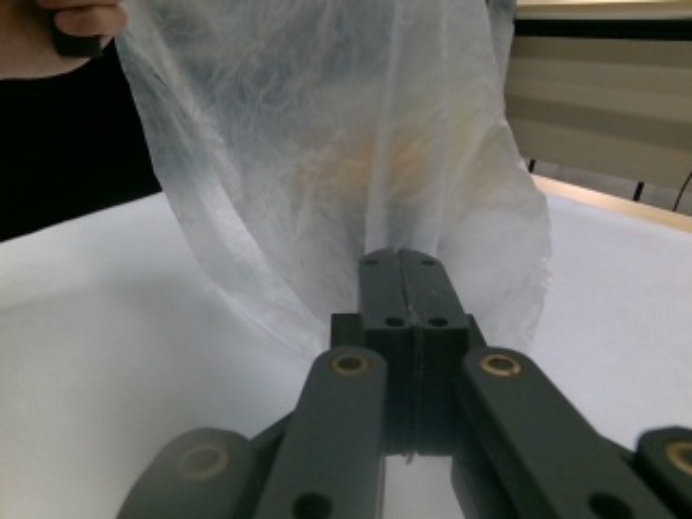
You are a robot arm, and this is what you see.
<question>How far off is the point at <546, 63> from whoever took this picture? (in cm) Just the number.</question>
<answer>151.1</answer>
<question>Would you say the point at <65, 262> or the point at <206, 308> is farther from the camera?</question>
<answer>point at <65, 262></answer>
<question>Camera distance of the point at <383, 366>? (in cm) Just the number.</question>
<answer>7.0</answer>
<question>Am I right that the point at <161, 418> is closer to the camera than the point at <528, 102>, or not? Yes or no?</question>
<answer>yes</answer>
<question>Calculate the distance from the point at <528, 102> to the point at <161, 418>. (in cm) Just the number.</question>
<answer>164.2</answer>
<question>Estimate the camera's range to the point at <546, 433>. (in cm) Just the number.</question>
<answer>5.4</answer>
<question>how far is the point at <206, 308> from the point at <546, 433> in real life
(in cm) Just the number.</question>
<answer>35.3</answer>
